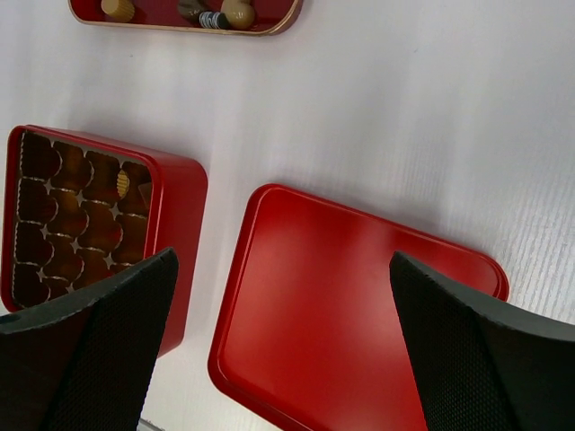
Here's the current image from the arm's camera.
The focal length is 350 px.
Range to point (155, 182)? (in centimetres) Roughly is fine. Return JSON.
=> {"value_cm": 25}
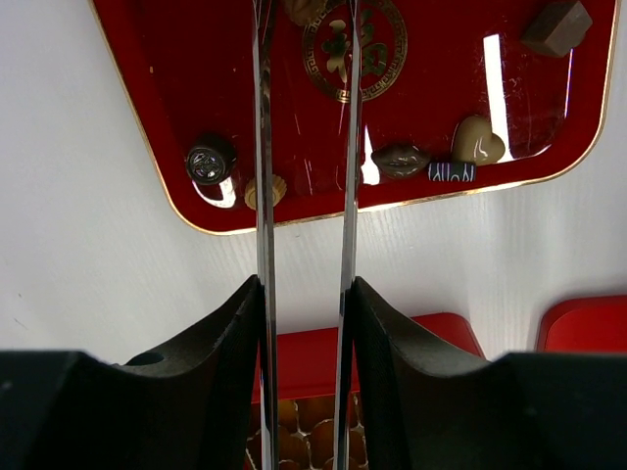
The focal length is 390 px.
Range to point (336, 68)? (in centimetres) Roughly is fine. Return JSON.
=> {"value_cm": 20}
